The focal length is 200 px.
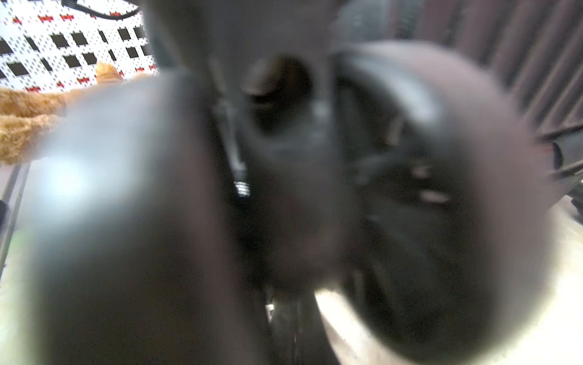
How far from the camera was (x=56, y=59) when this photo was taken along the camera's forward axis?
0.483 m

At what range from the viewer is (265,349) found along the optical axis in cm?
6.2

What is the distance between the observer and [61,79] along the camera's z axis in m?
0.500

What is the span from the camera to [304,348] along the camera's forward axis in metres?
0.064

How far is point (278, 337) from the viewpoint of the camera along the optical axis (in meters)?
0.068

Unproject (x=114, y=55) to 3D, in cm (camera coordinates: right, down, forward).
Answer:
(-43.9, -29.1, 50.8)

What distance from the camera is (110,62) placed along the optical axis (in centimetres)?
51.1

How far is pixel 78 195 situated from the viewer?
0.047 metres

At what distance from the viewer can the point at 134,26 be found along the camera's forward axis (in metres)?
0.495

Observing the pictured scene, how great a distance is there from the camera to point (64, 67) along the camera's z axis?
492 mm
